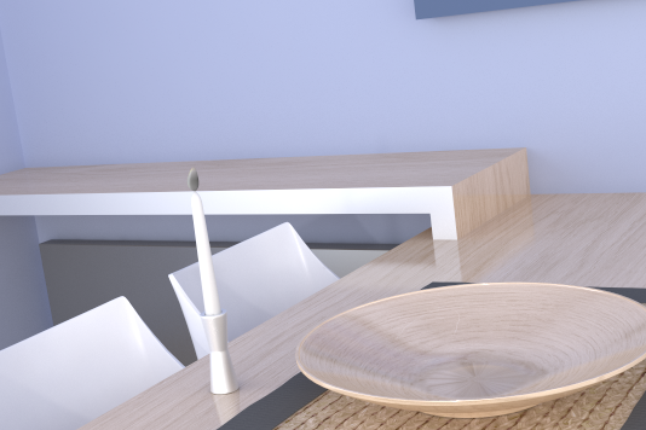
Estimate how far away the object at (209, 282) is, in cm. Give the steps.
Edges: (192, 169), (225, 393)
Physical span ≈ 34.1 cm
Apparent span = √((225 - 192)² + (393 - 169)²) = 226 px
Focal length ≈ 1070 px
Depth = focal length · physical span / apparent span = 1070 · 34.1 / 226 = 161.4 cm
